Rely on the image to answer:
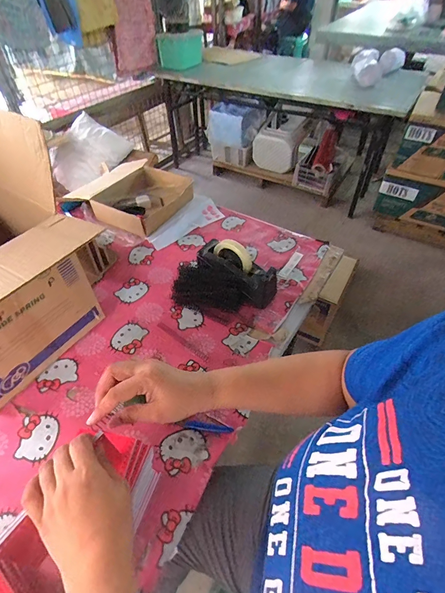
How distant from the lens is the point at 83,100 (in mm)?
1971

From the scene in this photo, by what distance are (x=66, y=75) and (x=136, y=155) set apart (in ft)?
2.181

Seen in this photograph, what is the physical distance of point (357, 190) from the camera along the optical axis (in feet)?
7.293

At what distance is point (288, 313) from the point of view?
2.569 ft

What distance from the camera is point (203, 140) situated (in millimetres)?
2587

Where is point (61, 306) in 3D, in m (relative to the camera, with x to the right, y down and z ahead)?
(-0.317, 0.020, 0.637)

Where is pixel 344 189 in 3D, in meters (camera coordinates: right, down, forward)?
(0.835, -0.731, 2.205)

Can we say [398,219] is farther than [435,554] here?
Yes

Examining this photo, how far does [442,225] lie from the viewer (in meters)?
1.906

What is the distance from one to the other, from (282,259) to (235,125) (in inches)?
62.90

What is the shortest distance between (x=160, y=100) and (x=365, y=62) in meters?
1.409

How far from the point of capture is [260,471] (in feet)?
1.988

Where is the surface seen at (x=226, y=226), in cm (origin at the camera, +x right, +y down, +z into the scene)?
(1.4, -22.4, 102.6)

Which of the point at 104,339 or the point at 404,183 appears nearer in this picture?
the point at 104,339

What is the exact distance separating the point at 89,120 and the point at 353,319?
1.811 metres

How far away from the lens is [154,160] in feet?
5.748

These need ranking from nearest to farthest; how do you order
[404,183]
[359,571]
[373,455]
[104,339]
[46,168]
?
[359,571] → [373,455] → [46,168] → [104,339] → [404,183]

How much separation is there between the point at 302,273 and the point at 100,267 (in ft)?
1.771

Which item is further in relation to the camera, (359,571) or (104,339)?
(104,339)

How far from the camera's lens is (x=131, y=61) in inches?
80.51

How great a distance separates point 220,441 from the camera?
1.932 ft

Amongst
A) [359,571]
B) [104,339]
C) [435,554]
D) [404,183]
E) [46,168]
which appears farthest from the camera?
[404,183]

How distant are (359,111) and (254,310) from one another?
1.604 meters
